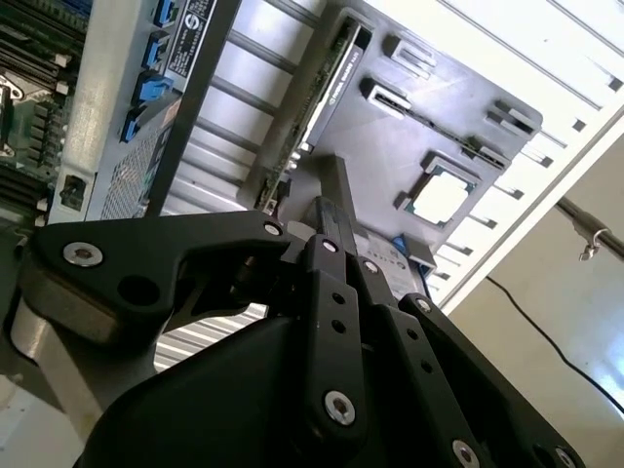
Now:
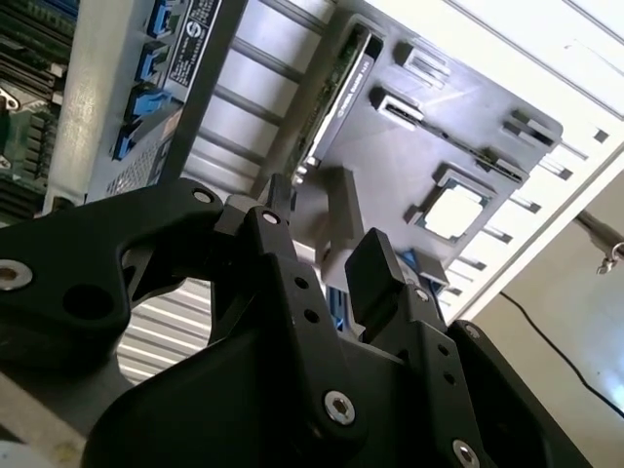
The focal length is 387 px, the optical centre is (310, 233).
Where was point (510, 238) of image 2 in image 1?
[495, 224]
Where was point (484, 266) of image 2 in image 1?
[470, 251]
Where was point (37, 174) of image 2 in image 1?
[40, 162]
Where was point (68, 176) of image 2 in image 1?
[80, 156]
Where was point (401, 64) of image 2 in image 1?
[389, 56]
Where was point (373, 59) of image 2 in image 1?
[363, 50]
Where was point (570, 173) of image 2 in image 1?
[551, 160]
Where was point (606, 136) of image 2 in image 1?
[584, 125]
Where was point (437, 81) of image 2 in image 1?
[424, 72]
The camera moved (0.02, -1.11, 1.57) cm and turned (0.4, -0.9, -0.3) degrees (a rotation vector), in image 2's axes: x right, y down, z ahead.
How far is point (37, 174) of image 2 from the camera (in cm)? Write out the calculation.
Same point in image 1: (40, 162)
Lens distortion: small
Without the rotation = (40, 162) rotated by (-0.4, 0.9, 0.3) degrees = (50, 164)
Parallax in x = 50 − 37 = 13 px
Pixels from centre = 50 − 310 = -260 px
Depth = (focal length × move right − pixels from centre × move ahead) ÷ parallax = (387 × 0.02 − (-260) × 1.57) ÷ 13 = (7.74 − (-408.2)) ÷ 13 = 415.94 ÷ 13 = 32.0 cm
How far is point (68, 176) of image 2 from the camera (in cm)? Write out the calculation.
Same point in image 1: (80, 156)
Lens distortion: small
Without the rotation = (80, 156) rotated by (-0.4, 0.9, 0.3) degrees = (89, 158)
Parallax in x = 89 − 68 = 21 px
Pixels from centre = 89 − 310 = -221 px
Depth = (focal length × move right − pixels from centre × move ahead) ÷ parallax = (387 × 0.02 − (-221) × 1.57) ÷ 21 = (7.74 − (-346.97)) ÷ 21 = 354.71 ÷ 21 = 16.9 cm
